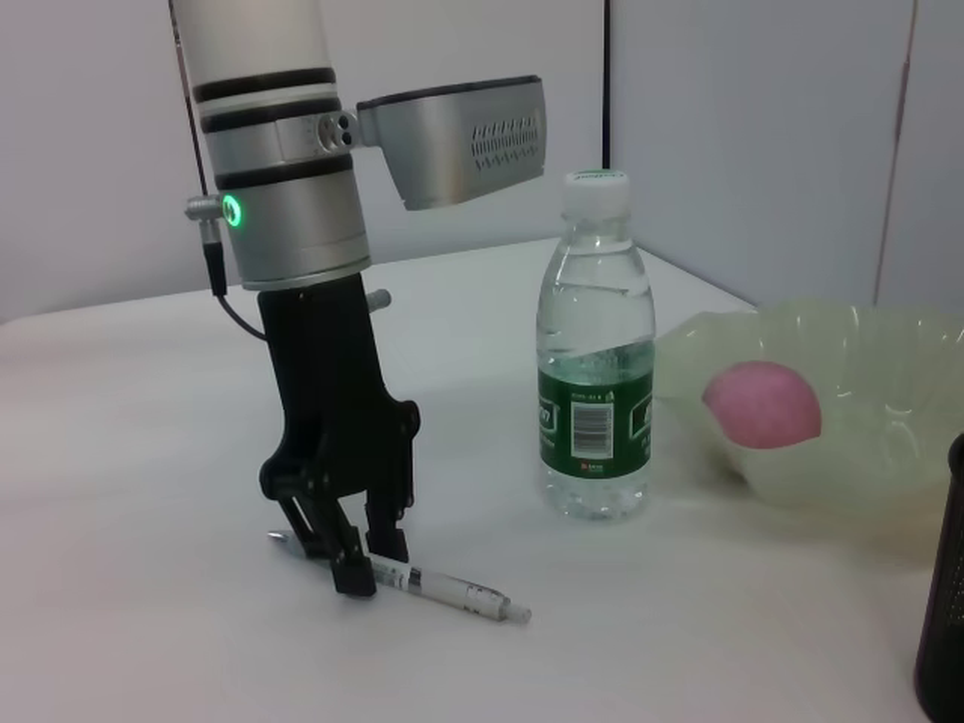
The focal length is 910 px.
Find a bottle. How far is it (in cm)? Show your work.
Position in the image: (594, 362)
Edge pixels: (595, 170), (595, 518)
Size in the image = 518 − 170 = 348 px
Physical size ≈ 18.2 cm
Depth = focal length × physical size ÷ size in the image = 910 × 18.2 ÷ 348 = 47.6 cm
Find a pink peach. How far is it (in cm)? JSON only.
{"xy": [764, 402], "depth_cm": 49.4}
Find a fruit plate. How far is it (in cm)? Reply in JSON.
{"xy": [889, 377], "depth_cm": 57.9}
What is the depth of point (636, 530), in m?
0.481
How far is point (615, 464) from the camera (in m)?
0.467
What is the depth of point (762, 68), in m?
0.702
